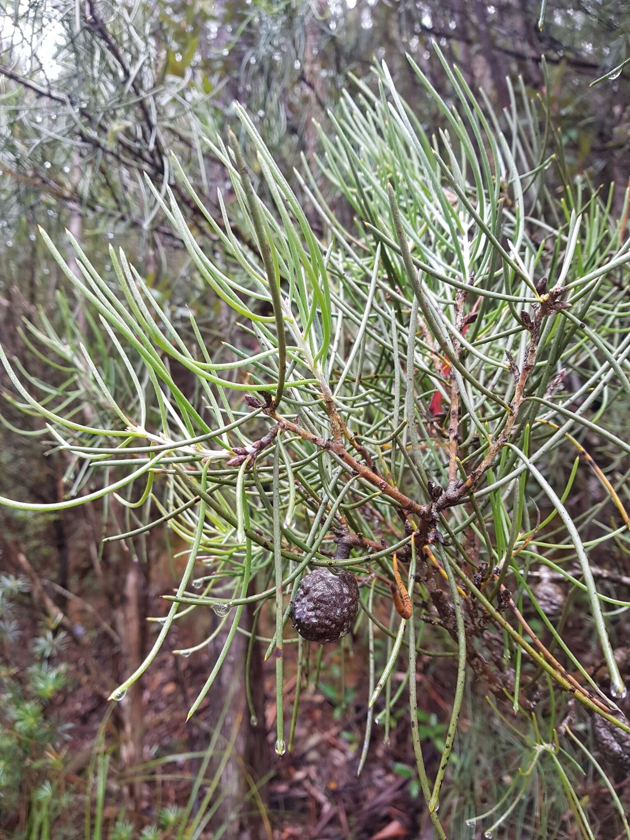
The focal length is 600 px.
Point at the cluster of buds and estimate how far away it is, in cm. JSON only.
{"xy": [252, 448], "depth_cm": 20.3}
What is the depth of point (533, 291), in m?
0.206
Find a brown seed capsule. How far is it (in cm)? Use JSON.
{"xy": [325, 606], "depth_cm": 19.9}
